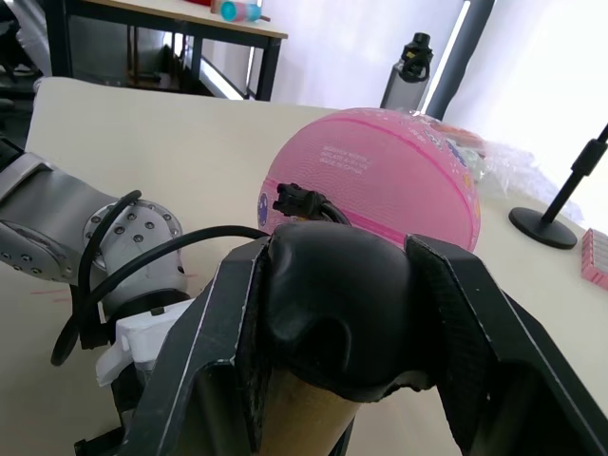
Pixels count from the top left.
[INFO] camera-to-ball located at (381, 180) distance: 9.3 inches
[INFO] the surface at (515, 204) distance to camera: 25.4 inches
[INFO] greater camera distance (the surface at (150, 220), the surface at (310, 274)): the surface at (150, 220)
[INFO] camera range to the surface at (361, 116): 10.7 inches
[INFO] the surface at (556, 201) vs the surface at (461, 111) farther: the surface at (461, 111)
